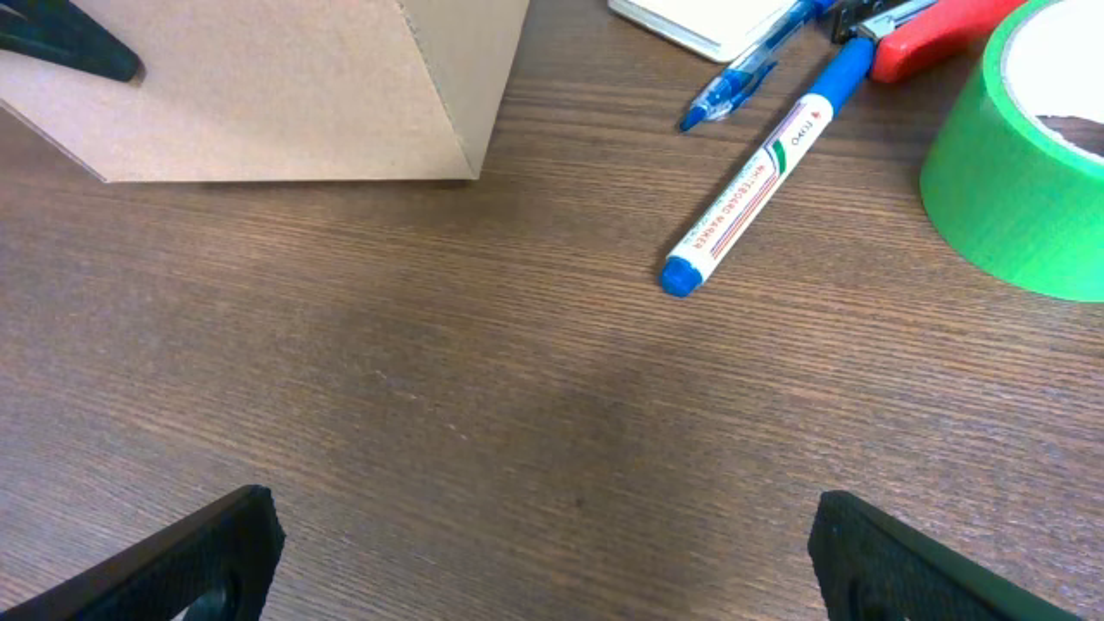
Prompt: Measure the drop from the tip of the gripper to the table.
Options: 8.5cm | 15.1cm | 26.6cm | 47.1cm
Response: 8.5cm

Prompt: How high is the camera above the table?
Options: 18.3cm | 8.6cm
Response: 18.3cm

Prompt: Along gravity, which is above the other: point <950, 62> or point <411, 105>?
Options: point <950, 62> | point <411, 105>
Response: point <411, 105>

